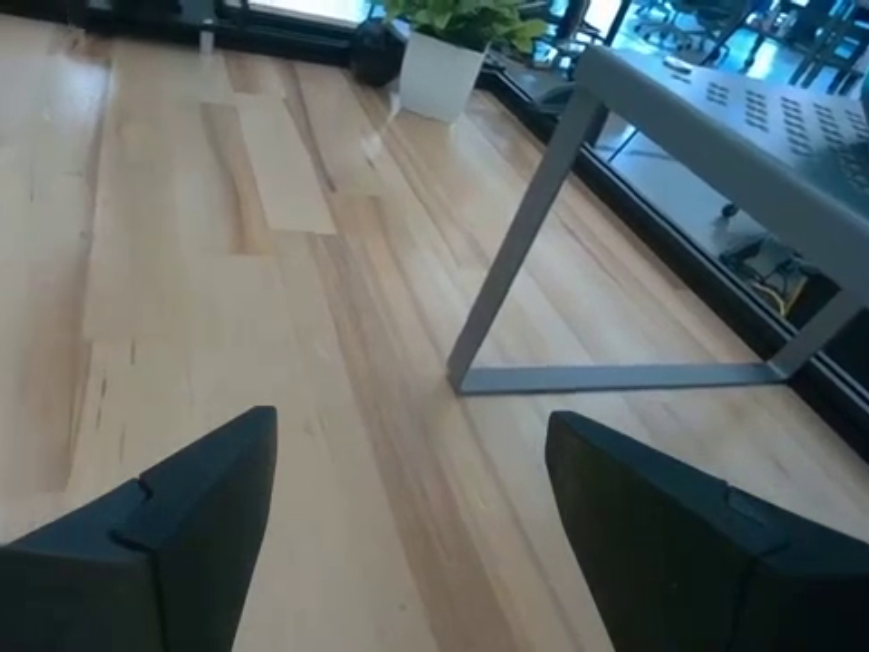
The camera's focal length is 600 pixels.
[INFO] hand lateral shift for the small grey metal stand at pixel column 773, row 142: 8.6cm to the right
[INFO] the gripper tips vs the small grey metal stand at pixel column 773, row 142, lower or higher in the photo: lower
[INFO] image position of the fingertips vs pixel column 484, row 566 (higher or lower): higher
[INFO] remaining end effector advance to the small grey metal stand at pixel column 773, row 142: 5.2cm
